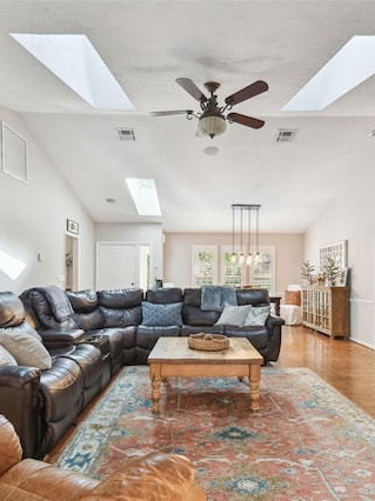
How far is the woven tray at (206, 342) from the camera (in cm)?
351.8
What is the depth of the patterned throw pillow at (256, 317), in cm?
503.5
